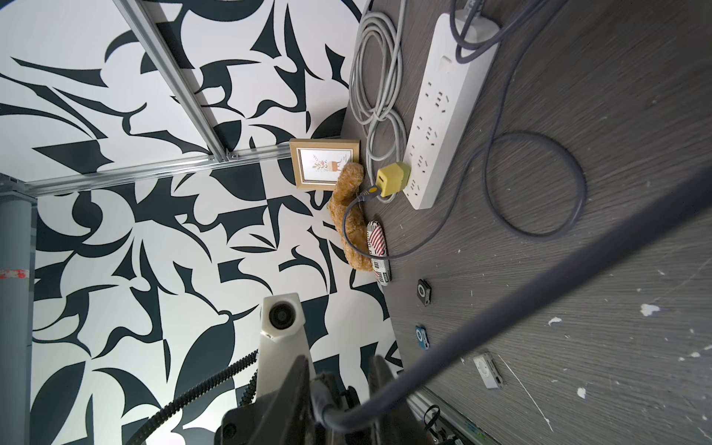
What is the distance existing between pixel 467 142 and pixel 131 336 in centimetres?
88.6

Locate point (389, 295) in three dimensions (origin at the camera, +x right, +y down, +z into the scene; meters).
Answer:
(0.129, 0.183, 0.690)

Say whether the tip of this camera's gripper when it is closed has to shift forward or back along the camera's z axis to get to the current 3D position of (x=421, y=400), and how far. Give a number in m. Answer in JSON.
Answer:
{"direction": "back", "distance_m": 0.025}

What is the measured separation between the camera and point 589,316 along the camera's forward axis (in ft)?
0.690

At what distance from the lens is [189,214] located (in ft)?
2.517

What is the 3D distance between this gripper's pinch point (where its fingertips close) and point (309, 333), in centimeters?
69.8

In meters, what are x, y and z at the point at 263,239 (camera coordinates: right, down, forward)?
(-0.249, 0.044, 0.784)

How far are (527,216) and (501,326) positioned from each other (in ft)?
0.808

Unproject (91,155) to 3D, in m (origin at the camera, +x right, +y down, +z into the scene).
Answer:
(-0.665, -0.172, 0.658)

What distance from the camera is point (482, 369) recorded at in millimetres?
343

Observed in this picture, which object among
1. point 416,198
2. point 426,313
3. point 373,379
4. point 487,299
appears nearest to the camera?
point 373,379

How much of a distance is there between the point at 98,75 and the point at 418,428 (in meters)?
0.711

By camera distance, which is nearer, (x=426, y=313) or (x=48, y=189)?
(x=426, y=313)

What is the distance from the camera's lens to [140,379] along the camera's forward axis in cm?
64.7

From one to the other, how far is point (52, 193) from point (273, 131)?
650 mm

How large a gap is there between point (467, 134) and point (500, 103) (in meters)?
0.055

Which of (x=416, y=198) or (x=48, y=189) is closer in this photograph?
(x=416, y=198)

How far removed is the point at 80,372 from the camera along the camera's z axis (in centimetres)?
63.1

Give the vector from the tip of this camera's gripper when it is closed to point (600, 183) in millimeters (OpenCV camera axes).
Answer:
(191, -79, 90)

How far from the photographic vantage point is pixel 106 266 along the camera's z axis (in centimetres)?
69.8

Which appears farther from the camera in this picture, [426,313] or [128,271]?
[128,271]

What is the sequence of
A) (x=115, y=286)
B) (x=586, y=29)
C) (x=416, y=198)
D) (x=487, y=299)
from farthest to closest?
(x=115, y=286) → (x=416, y=198) → (x=487, y=299) → (x=586, y=29)

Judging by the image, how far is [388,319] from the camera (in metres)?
0.786

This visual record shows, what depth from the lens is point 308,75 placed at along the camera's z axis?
0.612 m

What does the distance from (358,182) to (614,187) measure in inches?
20.47

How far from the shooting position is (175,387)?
65.5cm

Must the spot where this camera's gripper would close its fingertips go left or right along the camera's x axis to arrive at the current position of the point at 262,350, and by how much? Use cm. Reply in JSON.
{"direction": "left", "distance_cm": 6.3}
